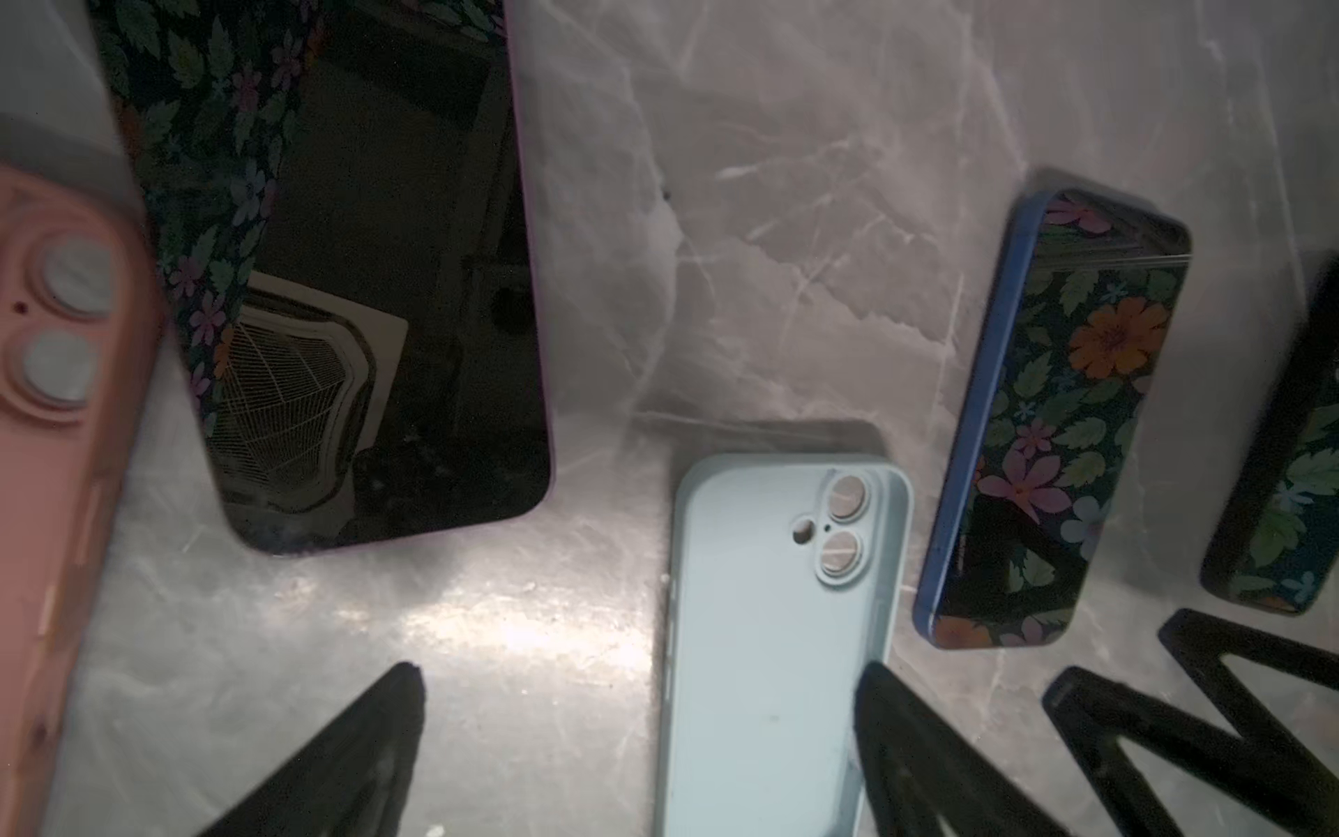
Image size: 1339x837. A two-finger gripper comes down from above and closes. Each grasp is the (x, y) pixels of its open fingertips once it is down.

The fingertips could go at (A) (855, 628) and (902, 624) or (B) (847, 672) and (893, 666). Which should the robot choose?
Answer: A

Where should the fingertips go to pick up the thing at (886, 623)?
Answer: [[851, 594], [918, 579]]

